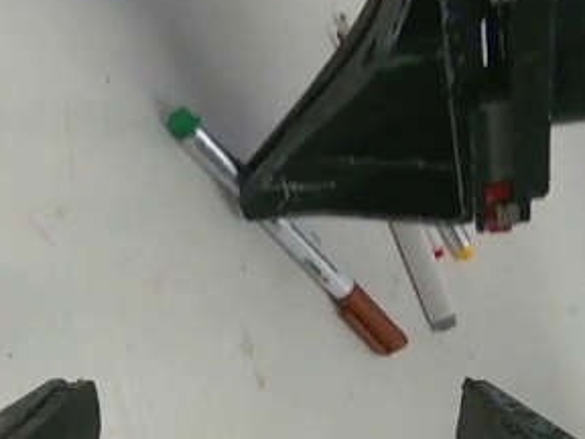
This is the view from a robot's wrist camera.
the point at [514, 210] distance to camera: 24.7 cm.
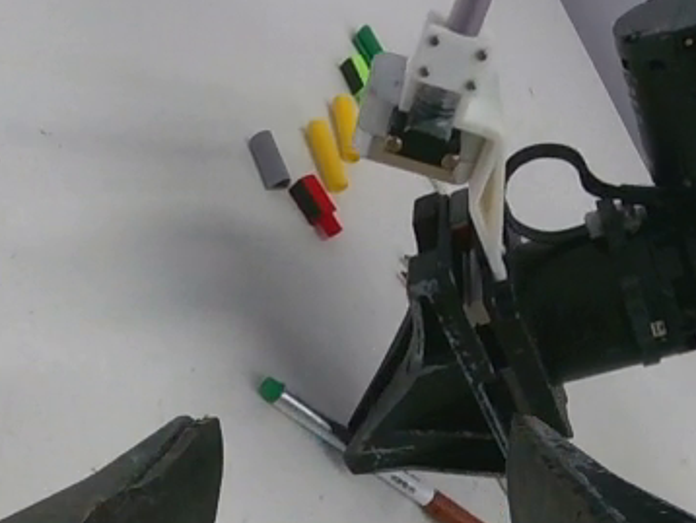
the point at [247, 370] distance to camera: 33.6 cm.
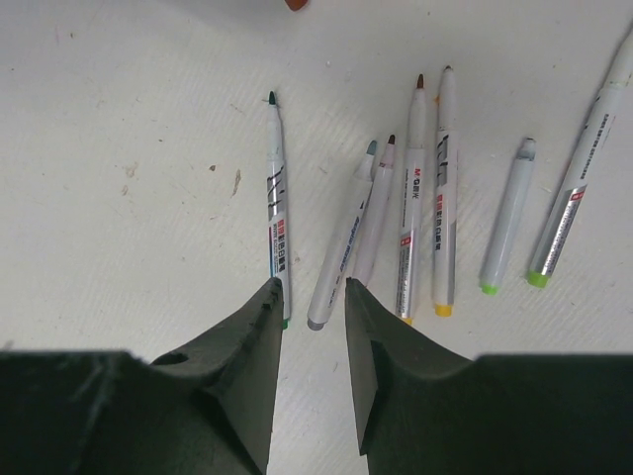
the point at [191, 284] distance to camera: 24.3 cm.
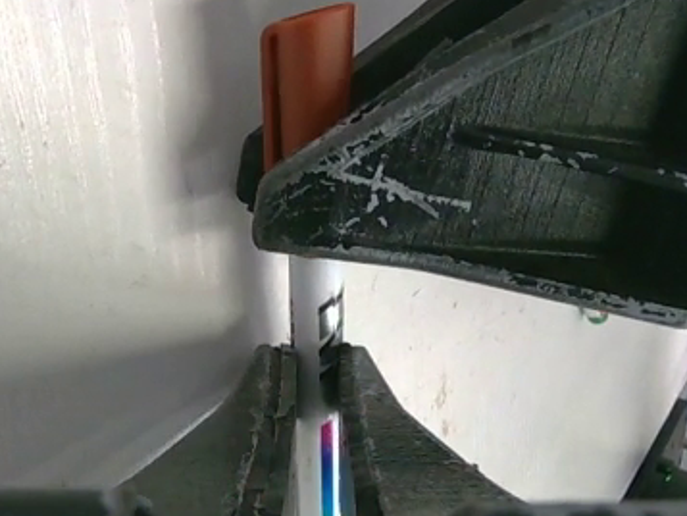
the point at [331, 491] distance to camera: 15.5 cm.
